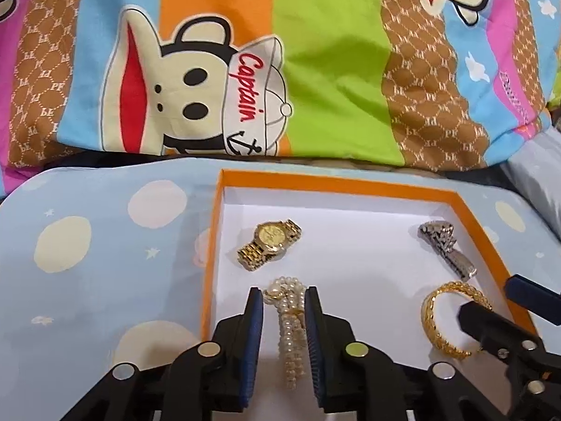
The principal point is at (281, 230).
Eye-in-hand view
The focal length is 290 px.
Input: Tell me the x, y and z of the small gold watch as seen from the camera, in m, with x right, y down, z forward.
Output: -0.006, 0.010, 0.180
